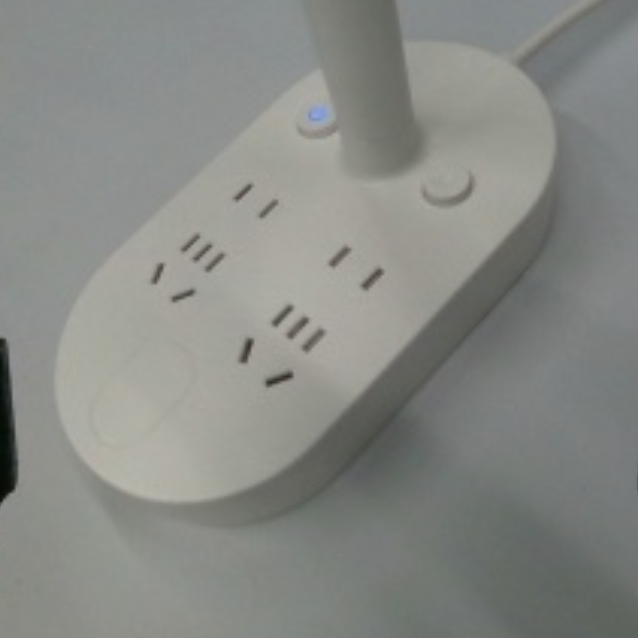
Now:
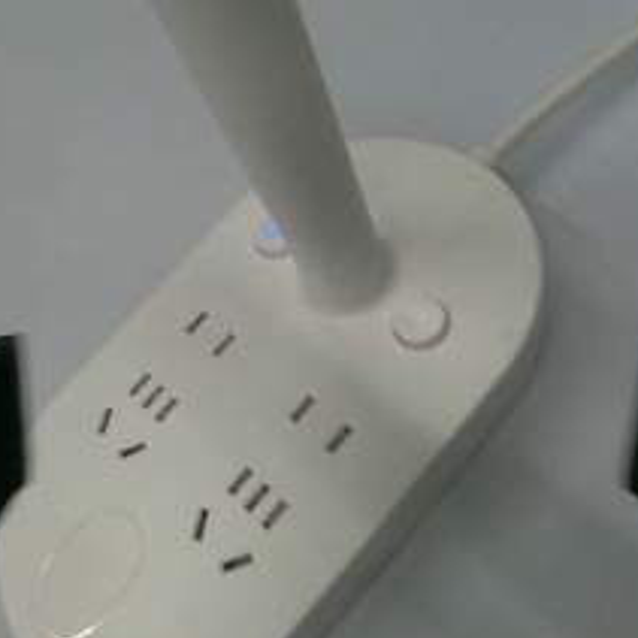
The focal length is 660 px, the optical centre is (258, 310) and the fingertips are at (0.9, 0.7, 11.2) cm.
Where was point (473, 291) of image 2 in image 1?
[495, 160]
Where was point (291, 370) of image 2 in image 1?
[330, 226]
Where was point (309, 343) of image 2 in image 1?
[347, 203]
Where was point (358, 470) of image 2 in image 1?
[389, 302]
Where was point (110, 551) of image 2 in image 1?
[162, 375]
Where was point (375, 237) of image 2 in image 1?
[413, 116]
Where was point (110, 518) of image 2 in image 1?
[162, 349]
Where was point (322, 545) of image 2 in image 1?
[356, 361]
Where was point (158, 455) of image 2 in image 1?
[207, 298]
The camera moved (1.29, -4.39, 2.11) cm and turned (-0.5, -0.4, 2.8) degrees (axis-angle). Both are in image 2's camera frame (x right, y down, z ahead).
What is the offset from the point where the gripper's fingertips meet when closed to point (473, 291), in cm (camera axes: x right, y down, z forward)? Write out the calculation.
Same point in image 1: (495, 160)
Lens distortion: small
With the camera's turn undone = (495, 160) rotated by (0.5, 0.4, -2.8) degrees = (493, 142)
Disparity in y = 142 − 291 = -149 px
Pixels from centre = 142 − 310 = -168 px
Depth = (focal length × move down − pixels from centre × move ahead) / disparity = (660 × (-4.39) − (-168) × 2.11) / (-149) = (-2897.4 − (-354.48)) / (-149) = -2542.92 / (-149) = 17.1 cm
Right of the camera = (x − centre x) × depth / focal length = (473 − 258) × 17.1 / 660 = 5.6 cm
Down from the camera = (y − centre y) × depth / focal length = (291 − 310) × 17.1 / 660 = -0.5 cm
Offset = (right, down, depth) − fingertips = (5.6, -0.5, 17.1) − (0.9, 0.7, 11.2) = (4.7, -1.2, 5.9) cm
Between the fingers? no
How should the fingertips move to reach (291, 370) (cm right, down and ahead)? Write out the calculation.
Same point in image 1: (330, 226)
Lens distortion: small
With the camera's turn undone = (330, 226) rotated by (0.5, 0.4, -2.8) degrees = (330, 217)
Disparity in y = 217 − 370 = -153 px
Pixels from centre = 217 − 310 = -93 px
Depth = (focal length × move down − pixels from centre × move ahead) / disparity = (660 × (-4.39) − (-93) × 2.11) / (-153) = (-2897.4 − (-196.23)) / (-153) = -2701.17 / (-153) = 17.7 cm
Right of the camera = (x − centre x) × depth / focal length = (291 − 258) × 17.7 / 660 = 0.9 cm
Down from the camera = (y − centre y) × depth / focal length = (370 − 310) × 17.7 / 660 = 1.6 cm
Offset = (right, down, depth) − fingertips = (0.9, 1.6, 17.7) − (0.9, 0.7, 11.2) = (0.0, 0.9, 6.5) cm
Between the fingers? no
